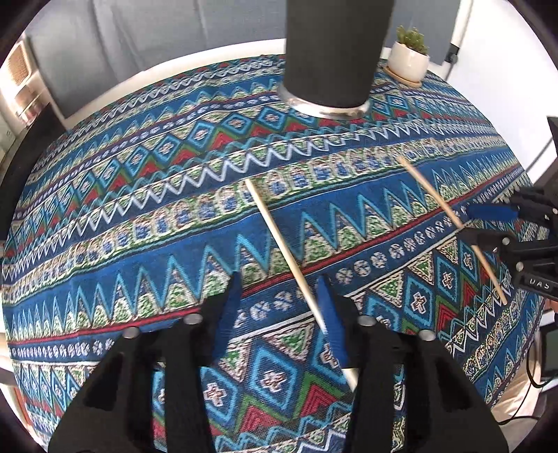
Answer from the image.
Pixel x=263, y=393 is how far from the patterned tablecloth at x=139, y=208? 163 mm
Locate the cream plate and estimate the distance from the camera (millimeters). No cream plate in this image
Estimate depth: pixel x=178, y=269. 130 mm
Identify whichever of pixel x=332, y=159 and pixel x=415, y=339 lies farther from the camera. Pixel x=332, y=159
